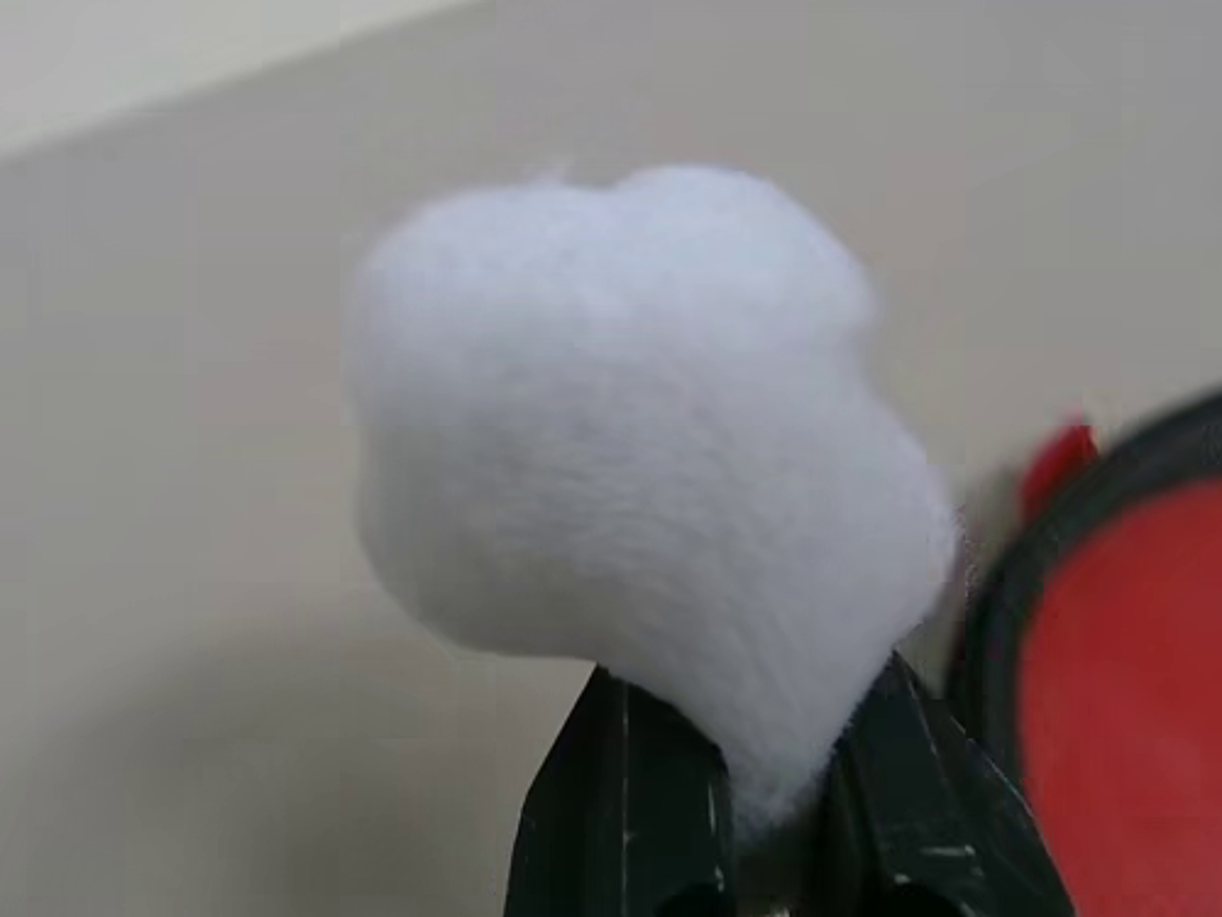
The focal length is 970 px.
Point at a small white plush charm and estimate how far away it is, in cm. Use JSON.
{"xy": [639, 463], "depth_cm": 6.3}
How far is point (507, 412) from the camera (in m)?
0.06
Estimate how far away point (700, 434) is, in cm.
6.3
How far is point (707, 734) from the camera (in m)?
0.07
